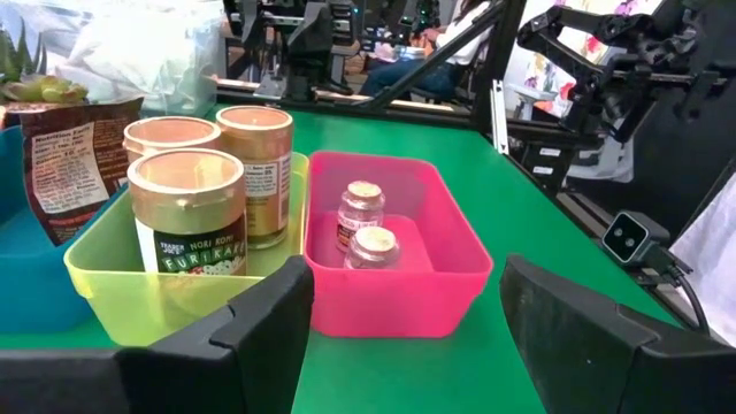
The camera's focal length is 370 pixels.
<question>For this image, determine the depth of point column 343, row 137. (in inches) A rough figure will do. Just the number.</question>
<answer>24</answer>
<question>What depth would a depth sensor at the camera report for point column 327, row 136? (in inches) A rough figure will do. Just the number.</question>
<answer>24</answer>
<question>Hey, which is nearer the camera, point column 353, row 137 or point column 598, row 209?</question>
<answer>point column 353, row 137</answer>
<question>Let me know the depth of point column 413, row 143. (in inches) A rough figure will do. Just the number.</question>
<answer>25</answer>
